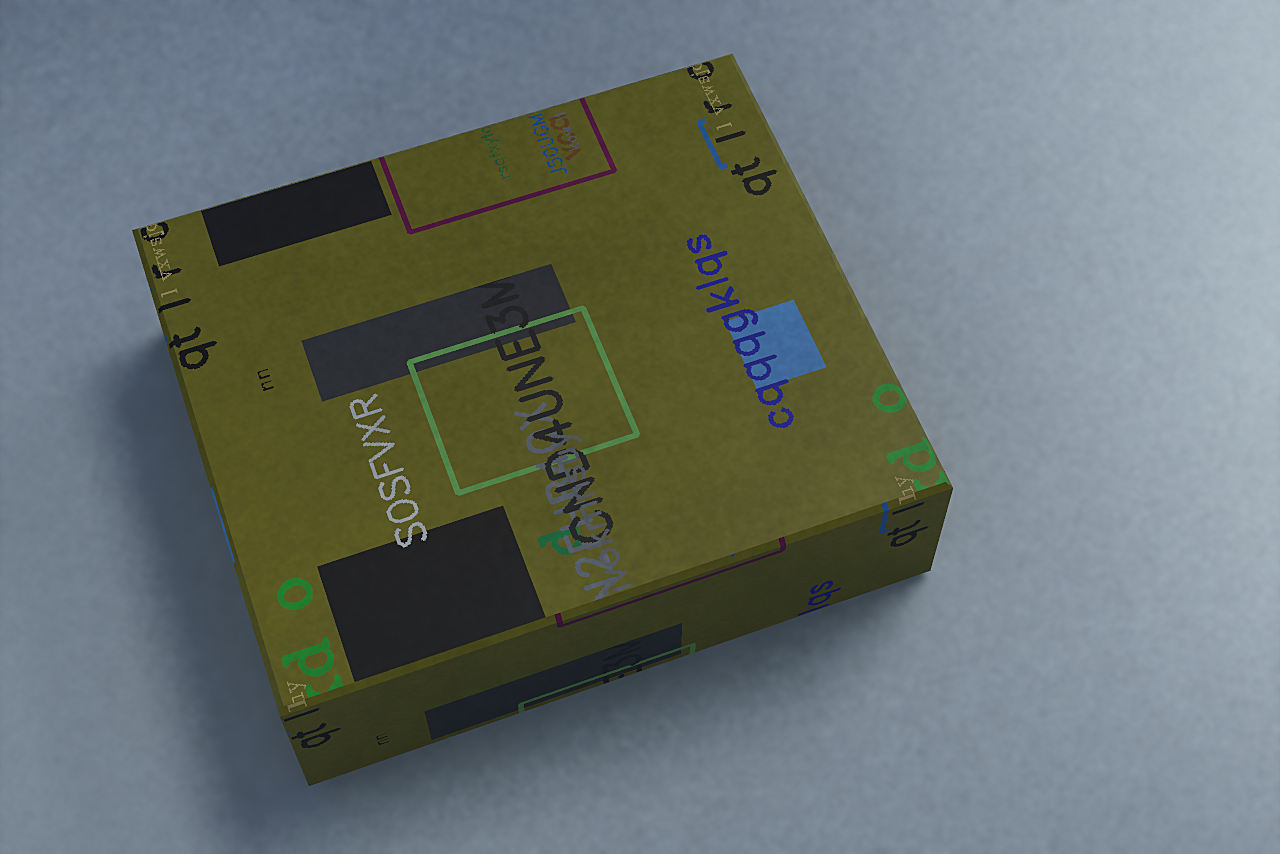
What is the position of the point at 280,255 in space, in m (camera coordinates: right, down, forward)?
(-0.048, -0.023, 0.273)

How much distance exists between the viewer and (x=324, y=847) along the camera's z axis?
0.259 m

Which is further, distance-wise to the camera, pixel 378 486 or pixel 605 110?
pixel 605 110

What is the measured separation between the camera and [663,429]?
10.23 inches

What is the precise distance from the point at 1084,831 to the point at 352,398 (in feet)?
0.355

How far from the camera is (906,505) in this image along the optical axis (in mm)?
256

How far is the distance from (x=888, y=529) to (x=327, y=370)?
0.245 ft

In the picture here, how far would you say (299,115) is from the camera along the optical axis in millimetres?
317

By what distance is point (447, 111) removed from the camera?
12.49 inches

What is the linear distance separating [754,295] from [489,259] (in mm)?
36

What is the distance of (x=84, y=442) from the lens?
0.288m

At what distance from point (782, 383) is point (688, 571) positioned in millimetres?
29

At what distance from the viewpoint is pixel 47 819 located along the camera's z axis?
26.1 cm

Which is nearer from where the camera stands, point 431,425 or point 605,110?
point 431,425

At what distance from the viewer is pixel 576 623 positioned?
250 millimetres

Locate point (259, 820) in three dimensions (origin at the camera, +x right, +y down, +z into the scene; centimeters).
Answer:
(-4.8, 5.0, 26.1)

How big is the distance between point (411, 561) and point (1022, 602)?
84mm

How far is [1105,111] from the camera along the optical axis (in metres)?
0.317

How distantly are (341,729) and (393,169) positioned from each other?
7.8 cm

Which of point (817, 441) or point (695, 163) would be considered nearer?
point (817, 441)

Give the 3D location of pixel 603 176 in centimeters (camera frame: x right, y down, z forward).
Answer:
(-0.5, -3.4, 28.0)
